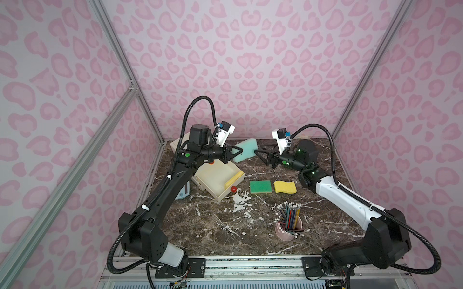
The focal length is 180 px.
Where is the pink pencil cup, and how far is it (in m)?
(282, 236), 0.825 m
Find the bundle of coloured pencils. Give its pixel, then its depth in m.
(287, 214), 0.777 m
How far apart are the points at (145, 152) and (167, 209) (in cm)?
74.6
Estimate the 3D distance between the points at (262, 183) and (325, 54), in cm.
71.4
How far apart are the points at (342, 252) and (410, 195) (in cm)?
42.0
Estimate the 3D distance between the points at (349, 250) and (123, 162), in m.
0.998
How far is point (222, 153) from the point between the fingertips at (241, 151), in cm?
10.3
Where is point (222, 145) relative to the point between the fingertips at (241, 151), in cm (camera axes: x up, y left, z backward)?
2.0, 7.3, 7.7
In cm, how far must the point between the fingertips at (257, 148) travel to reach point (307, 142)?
20.4
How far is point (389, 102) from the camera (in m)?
0.825
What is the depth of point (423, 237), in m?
0.376
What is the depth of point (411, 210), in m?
0.732
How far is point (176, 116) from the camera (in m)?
1.142
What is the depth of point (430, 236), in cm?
65.9
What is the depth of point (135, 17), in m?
0.752
